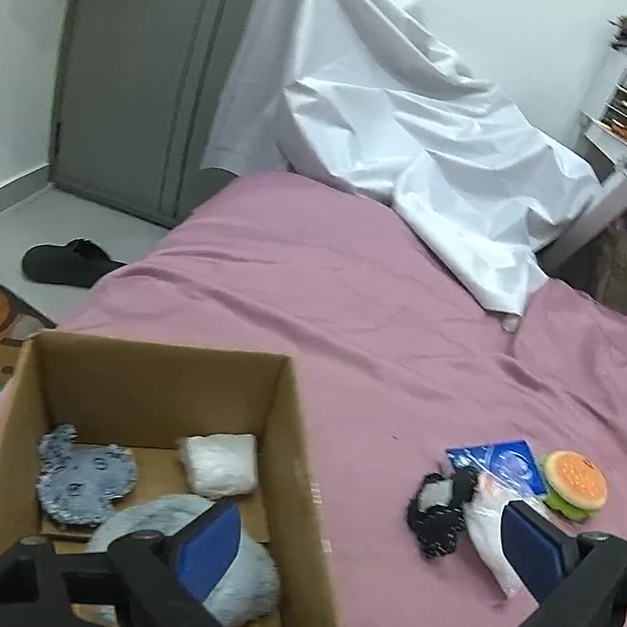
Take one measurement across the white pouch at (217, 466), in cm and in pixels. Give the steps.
True size ~ 4.5 cm
Endpoints: (184, 469), (257, 463)
Size in pixels = sqrt((257 - 184)**2 + (469 - 463)**2) = 73 px
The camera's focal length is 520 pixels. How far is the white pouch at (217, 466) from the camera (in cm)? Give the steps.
Distance from the camera = focal length * true size / size in pixels = 520 * 4.5 / 73 = 32.1 cm
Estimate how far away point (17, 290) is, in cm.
100.0
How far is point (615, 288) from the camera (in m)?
1.046
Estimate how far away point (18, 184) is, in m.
1.203
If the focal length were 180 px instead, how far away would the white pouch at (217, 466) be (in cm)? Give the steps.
Distance from the camera = focal length * true size / size in pixels = 180 * 4.5 / 73 = 11.1 cm
